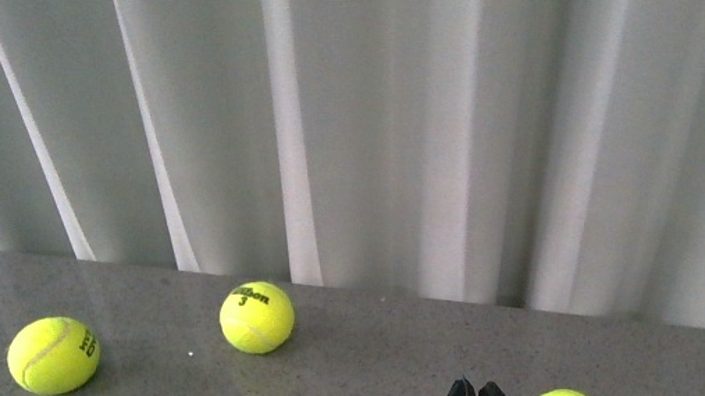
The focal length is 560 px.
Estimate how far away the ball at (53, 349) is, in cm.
48.6
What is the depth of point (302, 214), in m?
0.589
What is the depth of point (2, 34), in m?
0.511
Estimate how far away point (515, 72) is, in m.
0.492
